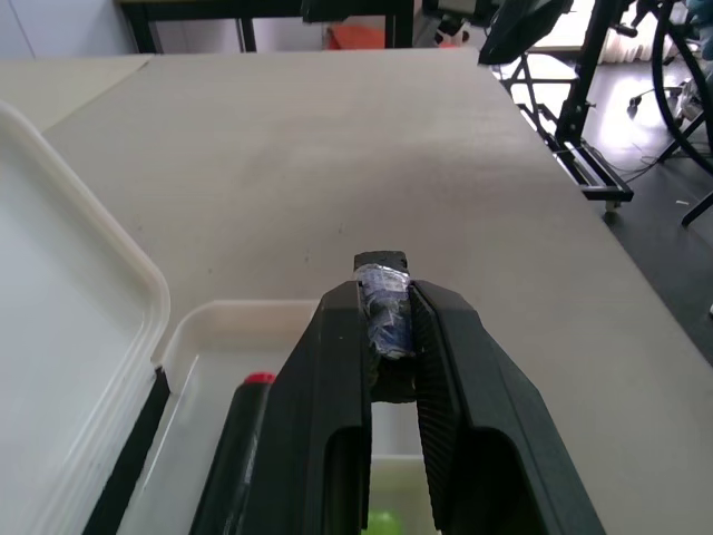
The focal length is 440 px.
Query: Which object lies further away from the lens, point <198, 370> or point <338, 229>?
Result: point <338, 229>
Query: Which object lies further away from the lens, point <457, 106> or point <104, 405>?
Result: point <457, 106>
Query: Which object lies further away from the lens, point <525, 377> or point <113, 435>?
Result: point <113, 435>
Query: How far is point <257, 298> from me, looking through this camera?
Result: 7.9 inches
Query: I need the actual distance from point <257, 298> to point <525, 377>, not the on-screen one.
Result: 6.0 inches
Query: distance from point <198, 370> to point <338, 229>?
Result: 4.1 inches
